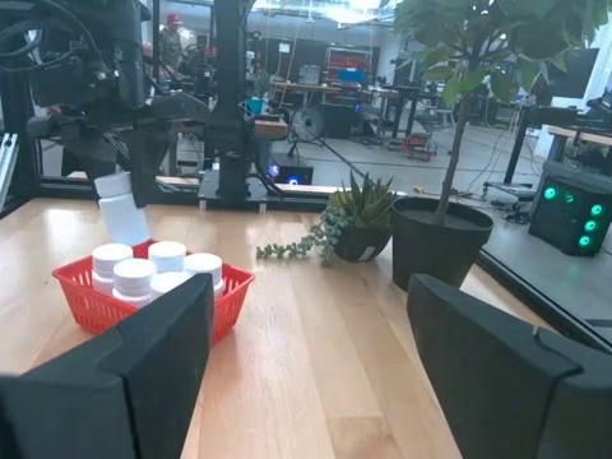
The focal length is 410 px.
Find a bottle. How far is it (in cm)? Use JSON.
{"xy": [126, 223], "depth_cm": 39.8}
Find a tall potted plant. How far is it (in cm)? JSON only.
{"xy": [474, 32], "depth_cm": 39.3}
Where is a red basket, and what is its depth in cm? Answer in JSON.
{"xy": [98, 310], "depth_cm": 35.1}
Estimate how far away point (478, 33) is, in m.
0.391
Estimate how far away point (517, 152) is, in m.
3.811
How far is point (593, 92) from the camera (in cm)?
345.6
